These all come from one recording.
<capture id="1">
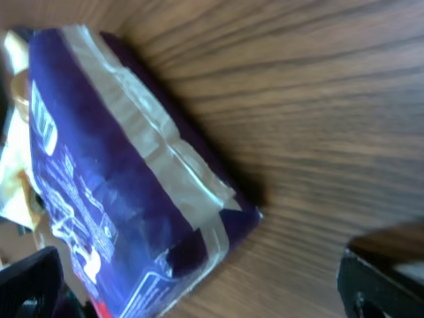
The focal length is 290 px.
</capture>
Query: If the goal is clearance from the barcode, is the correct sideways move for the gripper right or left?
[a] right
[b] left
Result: [a]
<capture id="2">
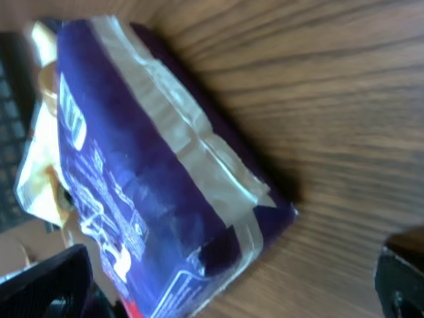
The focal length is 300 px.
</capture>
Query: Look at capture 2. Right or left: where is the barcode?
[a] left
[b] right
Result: [a]
